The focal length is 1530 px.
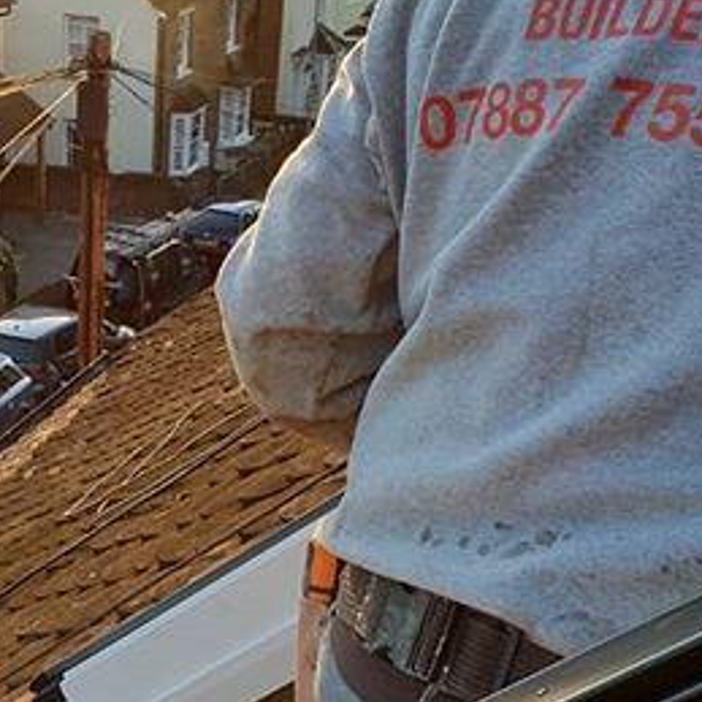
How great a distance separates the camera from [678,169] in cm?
118

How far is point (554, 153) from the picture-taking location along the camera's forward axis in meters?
1.22

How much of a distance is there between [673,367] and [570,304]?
3.8 inches

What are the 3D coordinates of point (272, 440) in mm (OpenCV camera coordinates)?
(-175, 195, 3401)

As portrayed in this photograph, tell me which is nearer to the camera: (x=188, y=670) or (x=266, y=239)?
(x=266, y=239)

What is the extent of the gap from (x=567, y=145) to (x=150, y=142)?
63.5 feet

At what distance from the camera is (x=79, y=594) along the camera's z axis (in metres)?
3.11

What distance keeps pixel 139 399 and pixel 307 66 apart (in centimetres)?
1671

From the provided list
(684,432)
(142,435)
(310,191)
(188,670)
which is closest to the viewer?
(684,432)

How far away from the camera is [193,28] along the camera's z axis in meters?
20.6

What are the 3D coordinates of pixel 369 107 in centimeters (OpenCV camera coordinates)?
(2, -22, 137)

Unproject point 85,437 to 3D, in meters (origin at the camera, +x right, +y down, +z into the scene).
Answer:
(-0.87, 0.29, 5.03)

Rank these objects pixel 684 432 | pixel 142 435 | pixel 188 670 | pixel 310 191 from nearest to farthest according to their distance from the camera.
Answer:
1. pixel 684 432
2. pixel 310 191
3. pixel 188 670
4. pixel 142 435

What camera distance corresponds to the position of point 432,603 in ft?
4.39

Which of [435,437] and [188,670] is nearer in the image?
[435,437]

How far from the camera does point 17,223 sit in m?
17.6

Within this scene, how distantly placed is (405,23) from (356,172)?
5.5 inches

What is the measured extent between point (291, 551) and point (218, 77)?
19.5 metres

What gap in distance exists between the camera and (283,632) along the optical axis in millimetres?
2005

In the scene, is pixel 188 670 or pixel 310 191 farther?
pixel 188 670

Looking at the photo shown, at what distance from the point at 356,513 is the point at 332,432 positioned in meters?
0.20

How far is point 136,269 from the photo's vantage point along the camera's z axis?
1498cm

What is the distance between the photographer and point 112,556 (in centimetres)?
327
